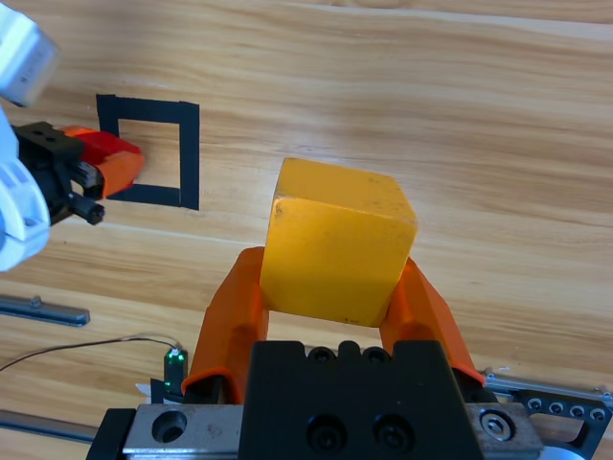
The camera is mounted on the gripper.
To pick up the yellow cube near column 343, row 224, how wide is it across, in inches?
1.7 inches
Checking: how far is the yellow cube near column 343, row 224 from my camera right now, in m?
0.109 meters
